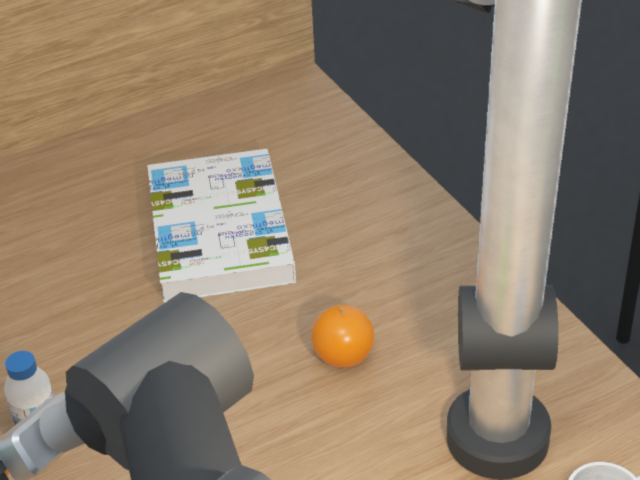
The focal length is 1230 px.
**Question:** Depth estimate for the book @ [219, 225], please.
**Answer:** Approx. 1.54 m

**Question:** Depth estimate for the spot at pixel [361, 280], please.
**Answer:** Approx. 1.49 m

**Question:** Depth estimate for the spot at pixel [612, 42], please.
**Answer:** Approx. 3.37 m

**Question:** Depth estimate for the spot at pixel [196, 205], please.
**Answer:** Approx. 1.57 m

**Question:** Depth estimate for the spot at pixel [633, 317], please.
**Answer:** Approx. 2.47 m

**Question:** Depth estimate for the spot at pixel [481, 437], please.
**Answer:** Approx. 1.26 m

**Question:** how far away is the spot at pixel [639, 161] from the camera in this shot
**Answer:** Approx. 2.97 m

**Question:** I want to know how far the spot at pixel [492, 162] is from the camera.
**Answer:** Approx. 1.01 m

